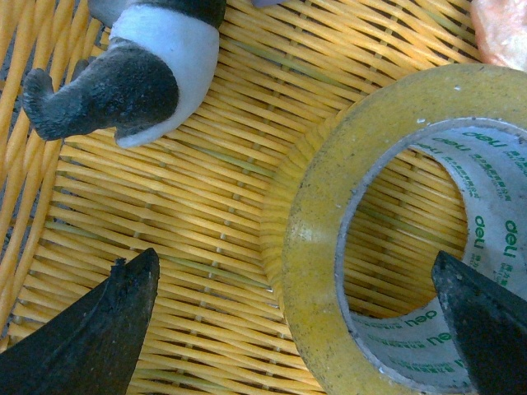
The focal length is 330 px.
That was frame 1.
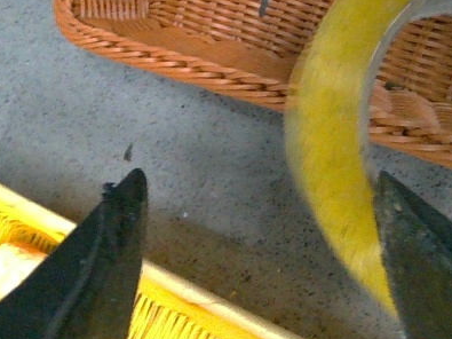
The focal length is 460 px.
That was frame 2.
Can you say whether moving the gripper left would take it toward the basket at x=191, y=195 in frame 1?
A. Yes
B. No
A

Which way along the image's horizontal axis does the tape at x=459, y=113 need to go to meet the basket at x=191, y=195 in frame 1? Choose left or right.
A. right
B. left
B

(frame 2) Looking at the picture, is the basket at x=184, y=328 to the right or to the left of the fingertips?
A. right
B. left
B

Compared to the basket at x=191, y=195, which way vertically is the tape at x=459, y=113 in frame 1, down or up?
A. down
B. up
B

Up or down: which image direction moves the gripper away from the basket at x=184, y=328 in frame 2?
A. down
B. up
B

